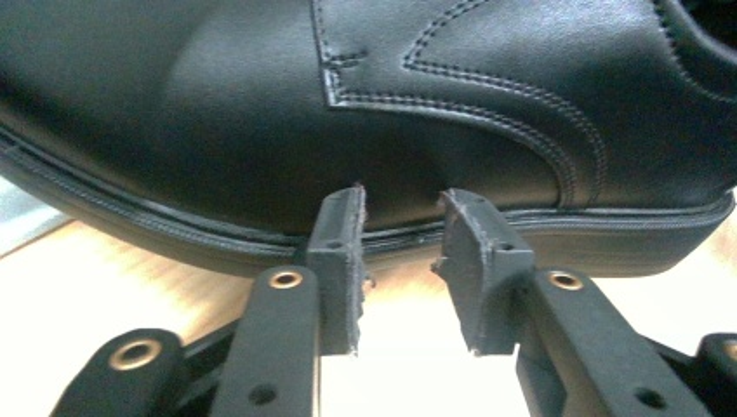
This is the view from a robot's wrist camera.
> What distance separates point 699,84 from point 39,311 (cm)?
24.3 centimeters
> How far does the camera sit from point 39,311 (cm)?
It's 14.3 centimeters away.
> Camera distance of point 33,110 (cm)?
10.8 centimeters from the camera.
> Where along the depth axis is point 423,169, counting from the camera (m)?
It's about 0.118 meters away.
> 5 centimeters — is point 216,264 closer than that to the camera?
nope
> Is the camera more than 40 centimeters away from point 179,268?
nope
